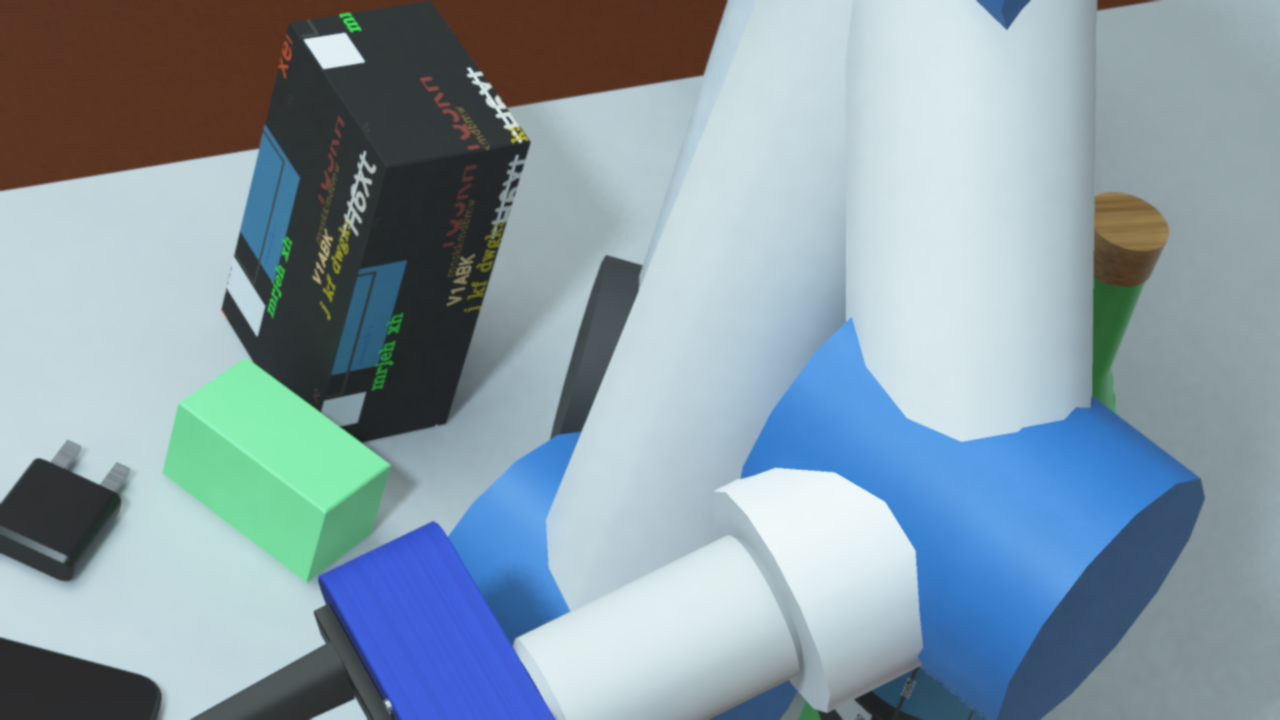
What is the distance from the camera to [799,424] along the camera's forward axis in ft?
3.727

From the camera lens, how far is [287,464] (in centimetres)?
147.9

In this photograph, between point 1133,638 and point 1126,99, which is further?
point 1126,99

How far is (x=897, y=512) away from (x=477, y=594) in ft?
0.427

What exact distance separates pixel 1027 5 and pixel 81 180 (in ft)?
2.119

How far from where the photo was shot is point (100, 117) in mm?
2758

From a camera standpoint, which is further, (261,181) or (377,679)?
(261,181)

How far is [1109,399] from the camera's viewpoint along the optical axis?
4.403 feet

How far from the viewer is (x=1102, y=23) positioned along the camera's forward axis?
1.904m

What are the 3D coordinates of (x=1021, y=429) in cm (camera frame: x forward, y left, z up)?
(112.2, -11.4, -2.1)

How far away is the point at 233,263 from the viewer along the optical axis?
157.4 centimetres

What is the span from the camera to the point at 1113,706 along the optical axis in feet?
5.107

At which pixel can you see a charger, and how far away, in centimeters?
(58, 514), 146.8 centimeters

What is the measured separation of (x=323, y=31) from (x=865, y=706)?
0.341 meters

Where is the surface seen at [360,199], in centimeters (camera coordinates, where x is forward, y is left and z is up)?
(146.3, 10.9, 6.2)

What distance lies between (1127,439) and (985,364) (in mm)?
53

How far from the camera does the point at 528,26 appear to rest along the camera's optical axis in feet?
9.715

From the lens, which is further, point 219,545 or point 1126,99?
point 1126,99
